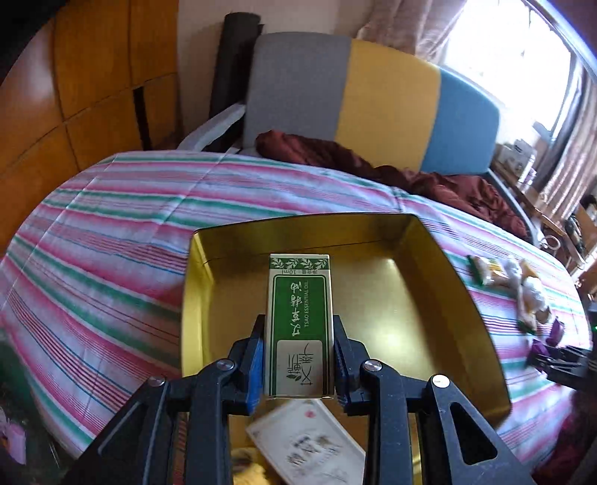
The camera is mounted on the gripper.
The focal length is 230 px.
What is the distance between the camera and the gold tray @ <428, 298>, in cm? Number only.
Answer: 24.8
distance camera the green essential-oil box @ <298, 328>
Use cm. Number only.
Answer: 9.9
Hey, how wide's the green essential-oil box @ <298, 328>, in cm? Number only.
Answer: 3.0
